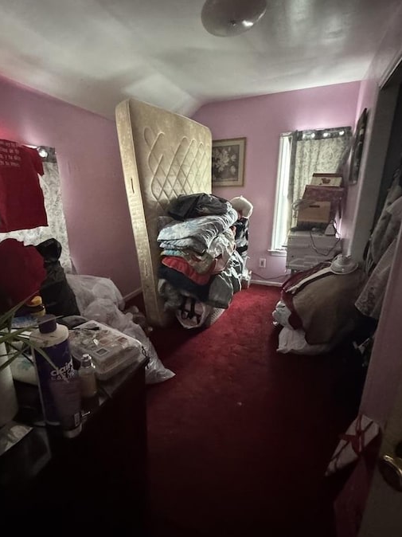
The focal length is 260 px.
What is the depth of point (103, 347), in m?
0.74
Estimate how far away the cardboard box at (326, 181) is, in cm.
284.6
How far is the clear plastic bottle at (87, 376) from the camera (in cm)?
63.0
